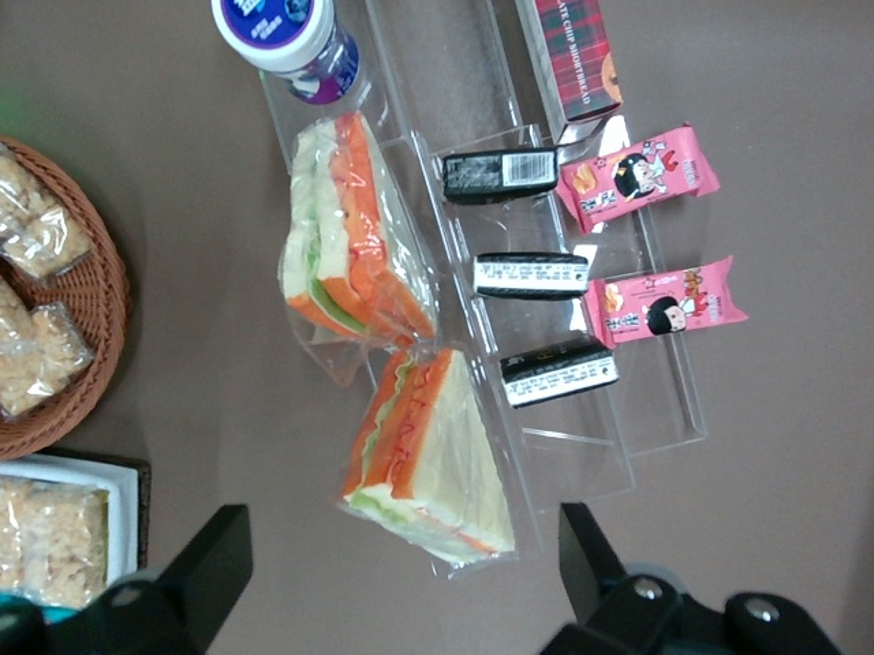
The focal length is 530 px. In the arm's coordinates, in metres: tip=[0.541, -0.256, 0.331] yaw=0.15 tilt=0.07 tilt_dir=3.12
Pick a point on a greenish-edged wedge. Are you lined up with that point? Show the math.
Greenish-edged wedge: at (358, 239)
Where the gripper would land: (443, 397)
Error right in the image ≈ -0.037 m
Error up in the image ≈ 0.084 m
Image right, in the arm's axes = (cos(yaw), sin(yaw)) = (cos(0.15), sin(0.15)) = (0.989, 0.149)
Image up, in the arm's axes = (-sin(yaw), cos(yaw)) = (-0.149, 0.989)
Move = error right × image right + error up × image up = -0.037 × (0.989, 0.149) + 0.084 × (-0.149, 0.989) = (-0.049, 0.078) m
New position = tip + move = (0.541, -0.256) + (-0.049, 0.078) = (0.492, -0.178) m
Distance to move = √((-0.049)² + 0.078²) = 0.092 m
Lined up (within 0.02 m)? 0.092 ≥ 0.02, so no
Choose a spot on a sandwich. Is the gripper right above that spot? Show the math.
Sandwich: at (426, 466)
Where the gripper would land: (443, 397)
Error right in the image ≈ -0.006 m
Error up in the image ≈ -0.023 m
Image right, in the arm's axes = (cos(yaw), sin(yaw)) = (cos(0.15), sin(0.15)) = (0.989, 0.149)
Image up, in the arm's axes = (-sin(yaw), cos(yaw)) = (-0.149, 0.989)
Move = error right × image right + error up × image up = -0.006 × (0.989, 0.149) + (-0.023) × (-0.149, 0.989) = (-0.003, -0.024) m
New position = tip + move = (0.541, -0.256) + (-0.003, -0.024) = (0.538, -0.280) m
Distance to move = √((-0.003)² + (-0.024)²) = 0.024 m
Lined up (within 0.02 m)? 0.024 ≥ 0.02, so no
